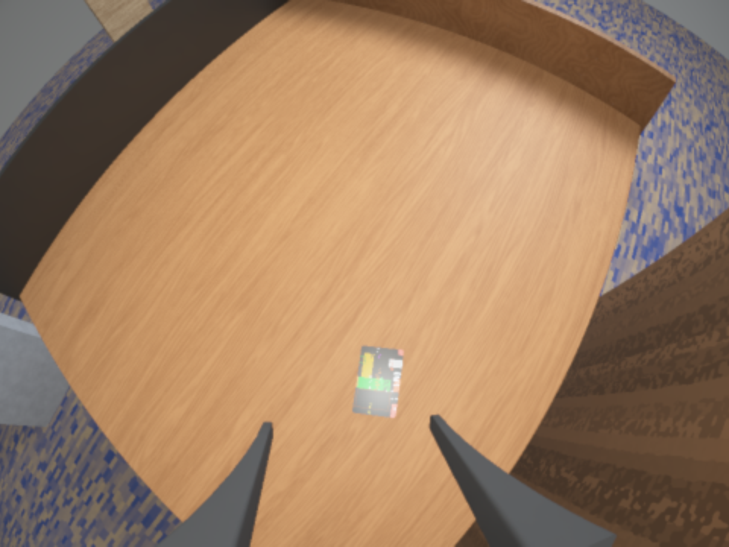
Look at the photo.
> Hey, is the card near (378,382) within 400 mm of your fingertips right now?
Yep.
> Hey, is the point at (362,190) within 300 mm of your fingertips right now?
Nope.
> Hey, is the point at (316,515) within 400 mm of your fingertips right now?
Yep.
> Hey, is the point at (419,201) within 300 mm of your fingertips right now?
Nope.
